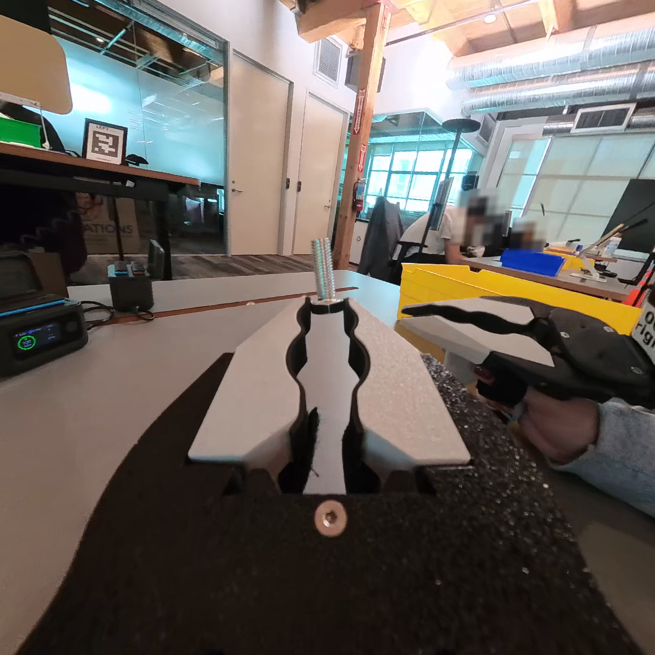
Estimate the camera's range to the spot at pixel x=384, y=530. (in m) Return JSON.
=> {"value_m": 0.05}
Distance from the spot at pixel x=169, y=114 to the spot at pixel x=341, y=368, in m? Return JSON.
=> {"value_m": 4.04}
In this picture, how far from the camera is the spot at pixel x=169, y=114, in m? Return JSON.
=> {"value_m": 3.05}
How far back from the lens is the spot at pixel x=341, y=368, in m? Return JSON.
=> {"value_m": 0.33}
